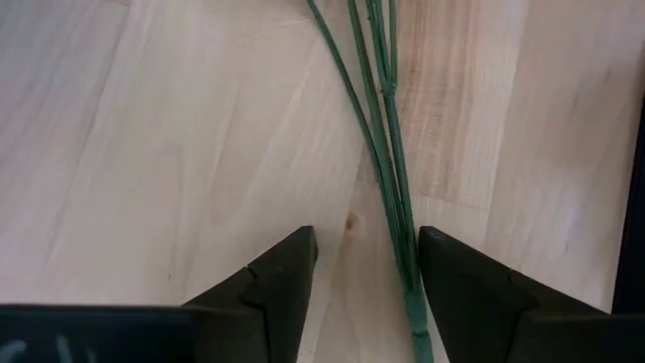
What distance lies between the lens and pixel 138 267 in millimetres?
93

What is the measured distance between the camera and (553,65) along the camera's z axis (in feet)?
0.312

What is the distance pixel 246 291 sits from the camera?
0.063 meters

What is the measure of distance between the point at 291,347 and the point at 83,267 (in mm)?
66

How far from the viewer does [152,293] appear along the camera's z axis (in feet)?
0.304

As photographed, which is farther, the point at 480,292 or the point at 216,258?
the point at 216,258

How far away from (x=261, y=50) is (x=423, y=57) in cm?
4.8

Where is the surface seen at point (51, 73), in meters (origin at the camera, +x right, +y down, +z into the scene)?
(-0.083, -0.034, 0.098)

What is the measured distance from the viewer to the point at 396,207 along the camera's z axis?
0.093 metres

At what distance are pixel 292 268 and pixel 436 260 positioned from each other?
0.128ft

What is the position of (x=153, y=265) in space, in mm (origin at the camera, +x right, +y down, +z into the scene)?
(-49, 23, 93)

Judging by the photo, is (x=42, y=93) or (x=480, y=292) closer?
(x=480, y=292)

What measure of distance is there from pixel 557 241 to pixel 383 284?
0.051 metres

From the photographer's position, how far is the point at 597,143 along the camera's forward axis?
0.094m

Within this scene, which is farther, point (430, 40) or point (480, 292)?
point (430, 40)

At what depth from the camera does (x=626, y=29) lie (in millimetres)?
96

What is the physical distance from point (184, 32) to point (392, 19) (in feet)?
0.206

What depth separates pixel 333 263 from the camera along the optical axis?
93 millimetres

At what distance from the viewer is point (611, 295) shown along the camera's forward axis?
0.298ft

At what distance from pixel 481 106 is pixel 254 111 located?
66 millimetres

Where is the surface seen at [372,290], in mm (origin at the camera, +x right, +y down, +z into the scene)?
(13, 30, 92)
